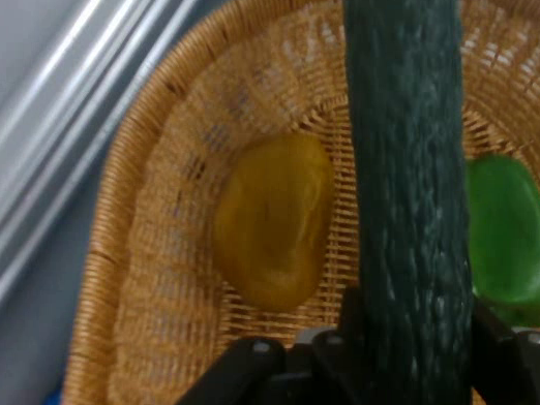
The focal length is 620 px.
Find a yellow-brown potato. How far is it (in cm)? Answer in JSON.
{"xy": [273, 215], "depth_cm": 28.9}
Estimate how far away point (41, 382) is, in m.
0.336
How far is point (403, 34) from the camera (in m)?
0.140
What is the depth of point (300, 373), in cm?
13.3
